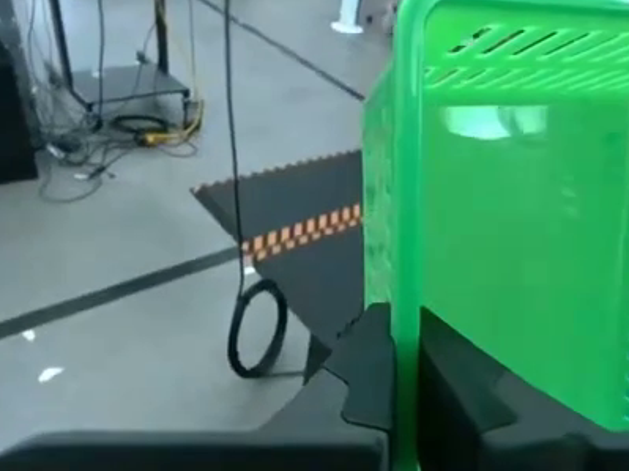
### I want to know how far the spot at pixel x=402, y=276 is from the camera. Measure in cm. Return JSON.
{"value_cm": 8.6}

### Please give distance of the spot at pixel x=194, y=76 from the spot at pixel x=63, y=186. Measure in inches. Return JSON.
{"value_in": 52.6}

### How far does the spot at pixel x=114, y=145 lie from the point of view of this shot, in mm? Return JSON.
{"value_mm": 2587}

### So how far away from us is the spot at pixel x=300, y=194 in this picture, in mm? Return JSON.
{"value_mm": 2363}

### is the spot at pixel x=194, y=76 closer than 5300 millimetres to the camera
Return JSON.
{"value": true}

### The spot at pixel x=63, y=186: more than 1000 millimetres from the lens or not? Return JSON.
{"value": true}

